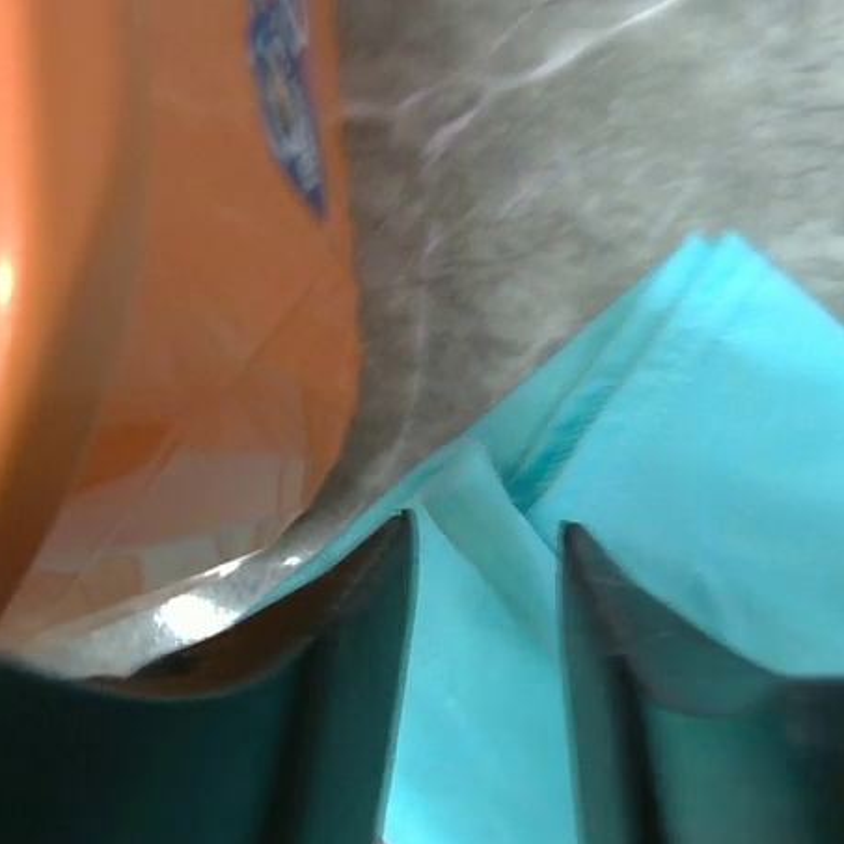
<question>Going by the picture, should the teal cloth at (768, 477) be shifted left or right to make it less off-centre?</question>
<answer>left</answer>
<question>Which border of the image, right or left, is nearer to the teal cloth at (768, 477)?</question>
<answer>right</answer>
